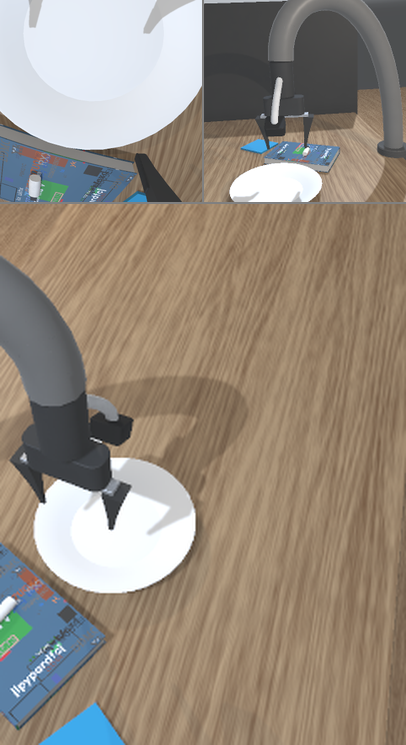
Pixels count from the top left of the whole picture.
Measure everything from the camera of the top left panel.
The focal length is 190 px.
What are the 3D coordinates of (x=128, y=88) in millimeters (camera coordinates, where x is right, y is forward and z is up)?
(24, 162, 11)

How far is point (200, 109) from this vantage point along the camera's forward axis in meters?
0.186

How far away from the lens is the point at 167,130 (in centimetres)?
19.5

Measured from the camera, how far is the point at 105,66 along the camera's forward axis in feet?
0.494

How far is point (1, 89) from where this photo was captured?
0.138 metres

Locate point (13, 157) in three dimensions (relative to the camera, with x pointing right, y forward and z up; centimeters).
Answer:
(-9.0, 17.1, -5.9)

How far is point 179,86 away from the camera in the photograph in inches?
6.04

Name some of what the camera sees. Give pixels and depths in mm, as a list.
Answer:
- plug (34, 187): 181 mm
- plate (91, 64): 149 mm
- book (46, 161): 177 mm

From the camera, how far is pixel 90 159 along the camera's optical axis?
19.0cm

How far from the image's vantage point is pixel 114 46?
0.143 metres

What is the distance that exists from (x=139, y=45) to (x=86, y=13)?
0.049 m

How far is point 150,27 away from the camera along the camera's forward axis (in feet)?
0.453

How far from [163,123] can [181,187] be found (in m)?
0.168

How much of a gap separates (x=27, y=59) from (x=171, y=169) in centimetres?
22.2

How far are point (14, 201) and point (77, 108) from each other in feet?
0.578
